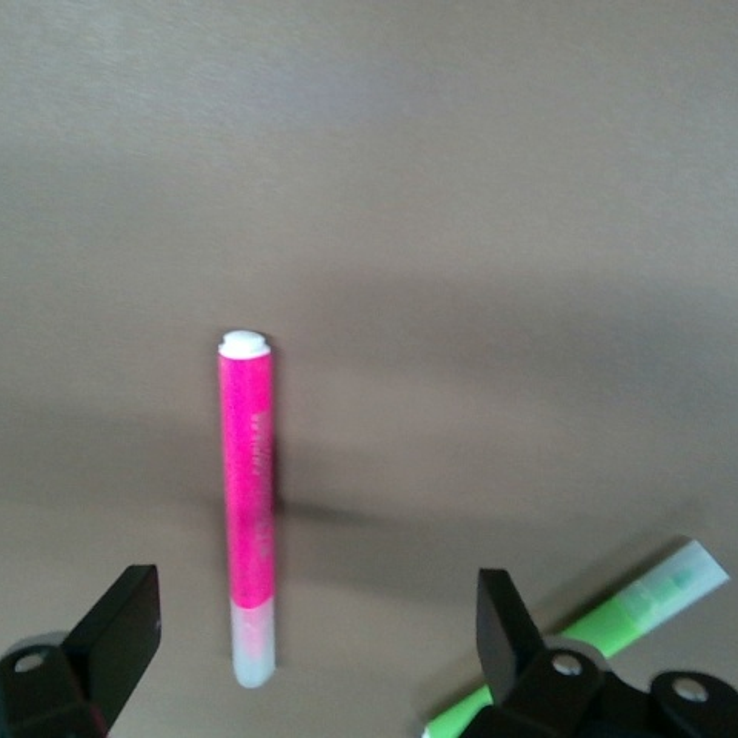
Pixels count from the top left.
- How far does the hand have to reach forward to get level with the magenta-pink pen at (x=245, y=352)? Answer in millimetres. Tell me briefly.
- Around 23 millimetres to go.
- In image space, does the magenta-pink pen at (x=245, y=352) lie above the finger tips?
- Yes.
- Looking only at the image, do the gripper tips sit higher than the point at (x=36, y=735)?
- Yes.
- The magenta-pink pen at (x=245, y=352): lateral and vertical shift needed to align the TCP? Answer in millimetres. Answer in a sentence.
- Move 25 millimetres left and 63 millimetres up to align with the magenta-pink pen at (x=245, y=352).
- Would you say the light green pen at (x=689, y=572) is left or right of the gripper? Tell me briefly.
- Right, judging by the image.
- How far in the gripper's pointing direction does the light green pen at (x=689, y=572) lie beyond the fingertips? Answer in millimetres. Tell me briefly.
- 39 millimetres from the fingertips.
